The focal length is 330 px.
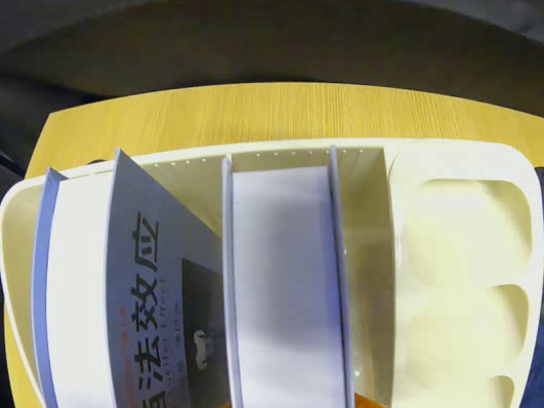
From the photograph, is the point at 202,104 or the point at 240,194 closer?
the point at 240,194

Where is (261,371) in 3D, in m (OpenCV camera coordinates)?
(-0.004, 0.058, 0.088)

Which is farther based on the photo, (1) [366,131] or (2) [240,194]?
(1) [366,131]

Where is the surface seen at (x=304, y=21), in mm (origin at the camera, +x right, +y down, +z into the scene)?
(27, -222, 290)

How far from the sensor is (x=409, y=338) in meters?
0.145

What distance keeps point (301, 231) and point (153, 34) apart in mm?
338

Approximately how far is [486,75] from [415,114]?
12.1 centimetres

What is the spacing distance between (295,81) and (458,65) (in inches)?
8.45

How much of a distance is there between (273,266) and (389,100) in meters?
0.372

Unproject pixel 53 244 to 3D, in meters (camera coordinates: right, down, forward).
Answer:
(-0.089, 0.014, 0.110)

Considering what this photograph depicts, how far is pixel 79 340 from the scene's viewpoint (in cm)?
9.5

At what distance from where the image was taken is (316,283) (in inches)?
3.79

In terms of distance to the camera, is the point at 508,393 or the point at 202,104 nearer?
the point at 508,393

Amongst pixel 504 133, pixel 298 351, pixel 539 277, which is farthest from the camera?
pixel 504 133

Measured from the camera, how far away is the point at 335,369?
0.282 ft

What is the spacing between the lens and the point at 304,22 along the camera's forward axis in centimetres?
29.2

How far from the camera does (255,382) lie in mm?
87

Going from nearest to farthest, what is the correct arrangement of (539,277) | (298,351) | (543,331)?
1. (298,351)
2. (539,277)
3. (543,331)

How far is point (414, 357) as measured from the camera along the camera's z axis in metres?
0.143

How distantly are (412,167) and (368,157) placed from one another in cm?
2.3

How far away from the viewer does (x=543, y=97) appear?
0.321 metres

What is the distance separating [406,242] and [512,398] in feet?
0.470

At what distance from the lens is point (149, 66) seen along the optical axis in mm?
362
